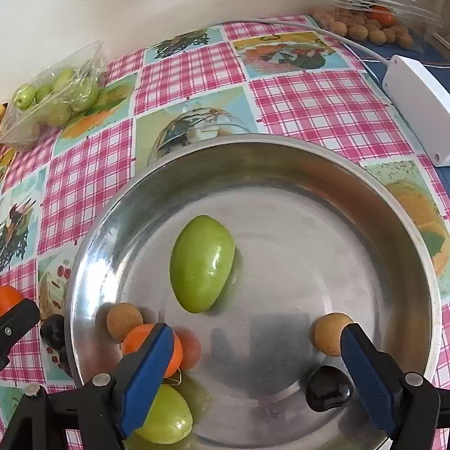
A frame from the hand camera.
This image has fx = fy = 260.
When the dark cherry at (x=329, y=389) and the green fruit at (x=202, y=264) are slid together sideways, which edge of the dark cherry at (x=329, y=389) makes contact, left or right?
Answer:
Left.
Moving sideways, through which edge could the dark cherry at (x=329, y=389) leave the frame only after the longer trip: right or left?
Answer:
Left.
If the image is read out row by row starting from the top, is the dark cherry at (x=329, y=389) reached before the green fruit at (x=202, y=264)?
Answer:
No.
